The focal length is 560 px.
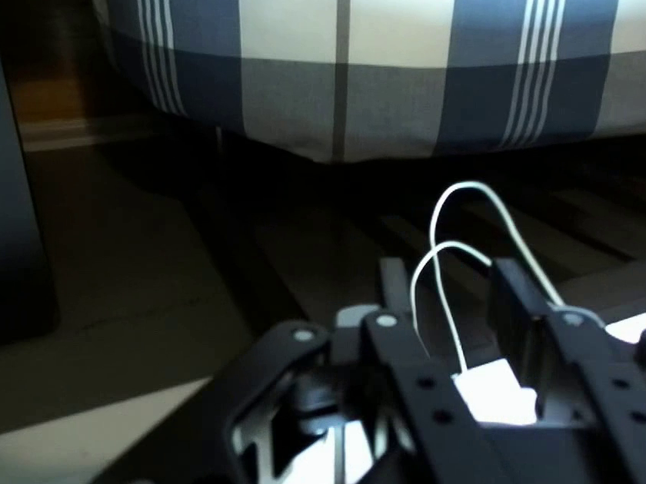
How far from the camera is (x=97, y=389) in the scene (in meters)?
0.35

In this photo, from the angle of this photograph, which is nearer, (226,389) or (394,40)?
(226,389)

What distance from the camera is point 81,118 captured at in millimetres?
946

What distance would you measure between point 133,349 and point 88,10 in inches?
27.78

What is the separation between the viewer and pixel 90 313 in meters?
0.43

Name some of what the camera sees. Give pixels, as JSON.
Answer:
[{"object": "looped thin white cord", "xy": [471, 184]}]

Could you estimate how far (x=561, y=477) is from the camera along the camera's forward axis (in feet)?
0.27

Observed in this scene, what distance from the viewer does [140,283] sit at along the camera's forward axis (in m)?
0.47

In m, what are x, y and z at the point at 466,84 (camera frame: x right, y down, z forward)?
(0.112, -0.123, 0.436)

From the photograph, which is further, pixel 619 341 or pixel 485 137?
pixel 485 137

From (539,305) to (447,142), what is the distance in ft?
1.12

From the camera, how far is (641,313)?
28.4 centimetres

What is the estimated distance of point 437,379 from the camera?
98mm

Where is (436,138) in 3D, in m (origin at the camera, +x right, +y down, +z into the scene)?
(0.092, -0.084, 0.453)

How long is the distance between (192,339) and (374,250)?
15.5cm

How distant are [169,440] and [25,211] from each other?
1.087 feet

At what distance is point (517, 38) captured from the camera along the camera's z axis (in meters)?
0.43

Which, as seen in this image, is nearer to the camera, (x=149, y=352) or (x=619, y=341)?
(x=619, y=341)
